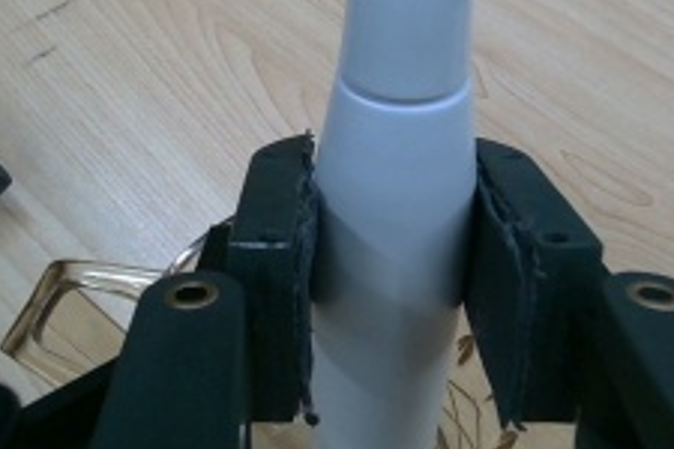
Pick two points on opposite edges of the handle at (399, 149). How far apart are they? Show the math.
Real size ≈ 2.1 cm
Opposite edges: (319, 148), (474, 151)
Apparent size = √((474 − 319)² + (151 − 148)²) = 155 px
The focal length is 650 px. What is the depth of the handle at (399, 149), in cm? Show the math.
Distance from the camera = focal length × real size / apparent size = 650 × 2.1 / 155 = 8.8 cm
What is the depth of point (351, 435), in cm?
10.8
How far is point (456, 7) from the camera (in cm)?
7.8
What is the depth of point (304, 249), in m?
0.081
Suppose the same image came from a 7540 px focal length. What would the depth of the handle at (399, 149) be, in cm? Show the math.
Distance from the camera = focal length × real size / apparent size = 7540 × 2.1 / 155 = 102.2 cm
